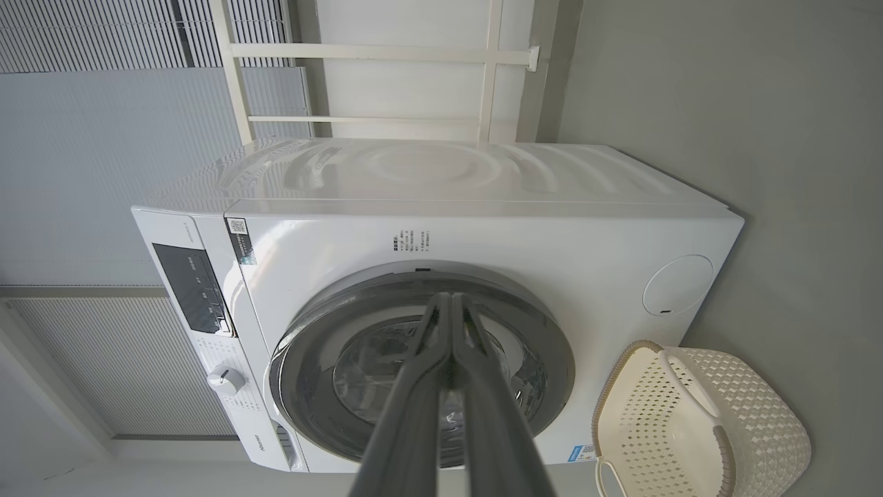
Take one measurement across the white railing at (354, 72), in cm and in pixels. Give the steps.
True size ≈ 77.4 cm
Edge pixels: (225, 72), (495, 72)
Size in pixels = 495 - 225 = 270 px
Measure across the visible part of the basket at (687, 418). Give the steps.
True size ≈ 28.6 cm
Edge pixels: (593, 418), (796, 418)
Size in pixels = 796 - 593 = 203 px
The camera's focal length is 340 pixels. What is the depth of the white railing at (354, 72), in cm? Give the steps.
Distance = focal length * true size / size in pixels = 340 * 77.4 / 270 = 97.5 cm
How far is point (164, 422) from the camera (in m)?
1.72
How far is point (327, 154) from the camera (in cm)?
61.0
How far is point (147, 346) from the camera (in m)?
1.47
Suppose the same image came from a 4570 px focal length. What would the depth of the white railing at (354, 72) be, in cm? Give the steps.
Distance = focal length * true size / size in pixels = 4570 * 77.4 / 270 = 1310.1 cm
